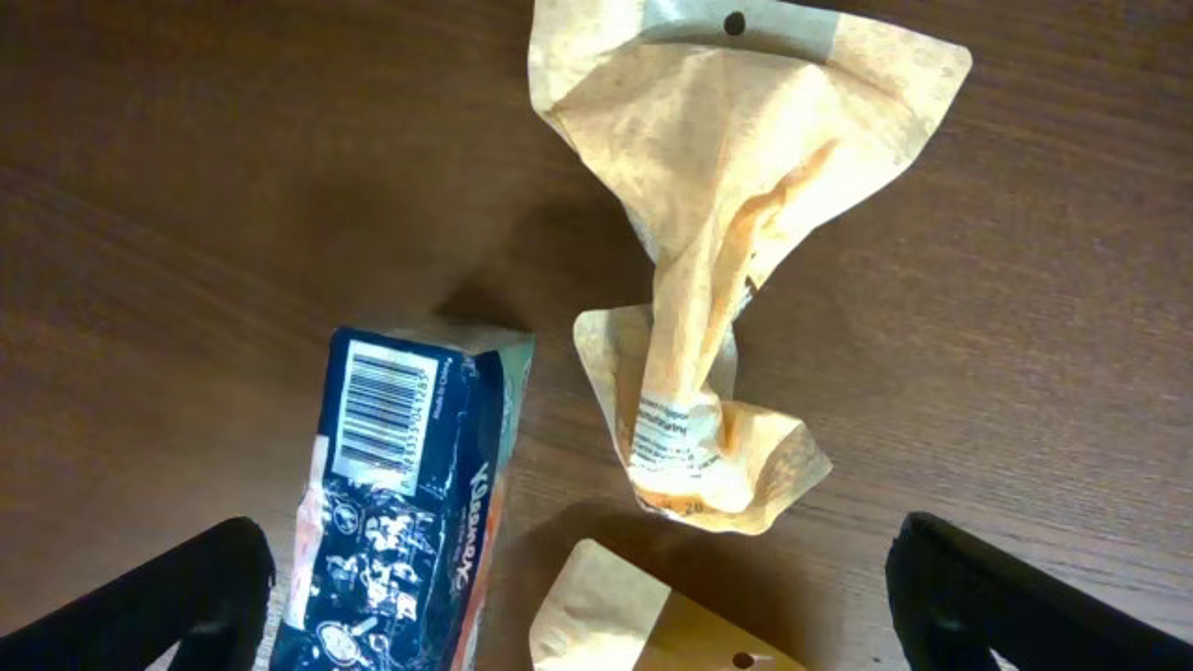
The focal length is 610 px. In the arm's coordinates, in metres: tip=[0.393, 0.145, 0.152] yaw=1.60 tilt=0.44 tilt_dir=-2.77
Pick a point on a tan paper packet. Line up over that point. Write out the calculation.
Tan paper packet: pixel (748, 129)
Spot straight below the gripper: (642, 432)
Offset right in the image ≈ 0.032 m
Offset up in the image ≈ 0.096 m
Image right, in the arm's axes = (cos(yaw), sin(yaw)) = (cos(1.60), sin(1.60)) = (-0.029, 1.000)
Image up, in the arm's axes = (-sin(yaw), cos(yaw)) = (-1.000, -0.029)
Move = offset right × image right + offset up × image up = 0.032 × (-0.029, 1.000) + 0.096 × (-1.000, -0.029) = (-0.097, 0.029) m
Target = tip + move = (0.393, 0.145) + (-0.097, 0.029) = (0.296, 0.174) m
Length of the move = √((-0.097)² + 0.029²) = 0.101 m
Lined up to begin with (within 0.02 m)? 0.101 ≥ 0.02, so no
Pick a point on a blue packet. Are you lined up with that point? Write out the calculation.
Blue packet: pixel (399, 511)
Spot straight below the gripper: (642, 432)
Offset right in the image ≈ -0.078 m
Offset up in the image ≈ -0.028 m
Image right, in the arm's axes = (cos(yaw), sin(yaw)) = (cos(1.60), sin(1.60)) = (-0.029, 1.000)
Image up, in the arm's axes = (-sin(yaw), cos(yaw)) = (-1.000, -0.029)
Move = offset right × image right + offset up × image up = -0.078 × (-0.029, 1.000) + (-0.028) × (-1.000, -0.029) = (0.030, -0.077) m
Target = tip + move = (0.393, 0.145) + (0.030, -0.077) = (0.423, 0.068) m
Length of the move = √(0.030² + (-0.077)²) = 0.083 m
Lined up (within 0.02 m)? 0.083 ≥ 0.02, so no
